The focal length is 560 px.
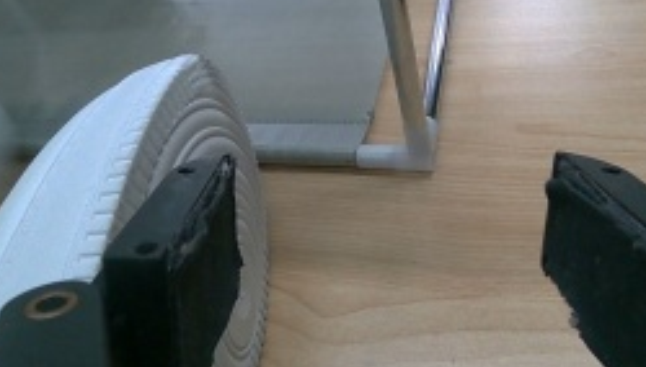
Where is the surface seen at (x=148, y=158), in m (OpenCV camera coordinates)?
(-0.046, -0.007, 0.149)

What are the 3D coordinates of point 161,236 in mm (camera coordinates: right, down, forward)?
(-21, 7, 75)

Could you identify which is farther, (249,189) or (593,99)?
(593,99)

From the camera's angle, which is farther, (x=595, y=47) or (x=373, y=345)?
(x=595, y=47)

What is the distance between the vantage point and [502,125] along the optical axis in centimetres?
26.9

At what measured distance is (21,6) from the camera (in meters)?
0.472

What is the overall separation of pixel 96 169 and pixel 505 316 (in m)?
0.148

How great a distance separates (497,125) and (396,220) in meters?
0.073

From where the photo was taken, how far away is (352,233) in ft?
0.806

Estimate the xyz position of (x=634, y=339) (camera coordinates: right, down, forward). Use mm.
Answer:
(41, 21, 73)

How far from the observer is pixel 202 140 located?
0.184 metres

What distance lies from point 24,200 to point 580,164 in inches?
5.27

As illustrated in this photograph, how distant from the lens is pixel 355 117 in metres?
0.291

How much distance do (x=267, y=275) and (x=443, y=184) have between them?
0.087m

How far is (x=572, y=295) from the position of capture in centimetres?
8.9

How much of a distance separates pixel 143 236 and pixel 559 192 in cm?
6.5

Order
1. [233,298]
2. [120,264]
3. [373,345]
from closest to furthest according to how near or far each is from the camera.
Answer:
1. [120,264]
2. [233,298]
3. [373,345]

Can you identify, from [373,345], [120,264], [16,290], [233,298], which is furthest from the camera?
[373,345]

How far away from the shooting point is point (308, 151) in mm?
278

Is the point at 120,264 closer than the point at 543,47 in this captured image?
Yes

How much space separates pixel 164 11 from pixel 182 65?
258 millimetres

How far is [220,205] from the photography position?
0.301 feet

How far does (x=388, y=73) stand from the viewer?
310 mm
